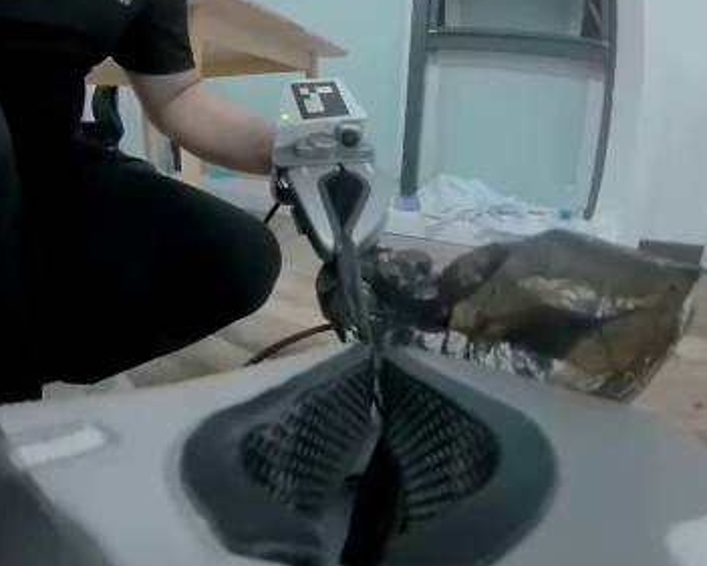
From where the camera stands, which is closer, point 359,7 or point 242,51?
point 242,51

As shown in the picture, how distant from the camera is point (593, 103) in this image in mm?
1022

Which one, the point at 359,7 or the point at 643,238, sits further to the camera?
the point at 359,7

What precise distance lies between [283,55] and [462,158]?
994 mm

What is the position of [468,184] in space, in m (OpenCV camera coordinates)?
(0.568, -0.468, 1.367)

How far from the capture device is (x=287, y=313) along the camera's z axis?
80.3 cm

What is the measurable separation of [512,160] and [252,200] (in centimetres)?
141.1

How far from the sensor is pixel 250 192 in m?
1.634

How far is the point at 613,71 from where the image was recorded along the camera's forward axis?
2.836 feet

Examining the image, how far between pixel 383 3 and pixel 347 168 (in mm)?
1545

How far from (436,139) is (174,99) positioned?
52.23 inches

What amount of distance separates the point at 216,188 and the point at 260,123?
63.19 inches

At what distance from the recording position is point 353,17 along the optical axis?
3.930 ft

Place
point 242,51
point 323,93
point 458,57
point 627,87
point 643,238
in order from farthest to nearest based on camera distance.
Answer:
1. point 458,57
2. point 643,238
3. point 627,87
4. point 242,51
5. point 323,93

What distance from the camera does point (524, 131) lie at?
121.3 centimetres

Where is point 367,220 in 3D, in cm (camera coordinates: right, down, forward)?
(1.1, -5.1, 24.8)

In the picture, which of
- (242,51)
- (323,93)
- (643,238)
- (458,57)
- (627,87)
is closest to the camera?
(323,93)

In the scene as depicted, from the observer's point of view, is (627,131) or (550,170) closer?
(627,131)

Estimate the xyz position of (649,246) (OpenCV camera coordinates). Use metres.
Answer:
(1.261, -0.070, 0.971)

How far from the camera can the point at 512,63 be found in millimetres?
1072

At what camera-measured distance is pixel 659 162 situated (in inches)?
31.44

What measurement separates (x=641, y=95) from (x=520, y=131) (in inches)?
23.28

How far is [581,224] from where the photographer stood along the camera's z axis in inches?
43.49
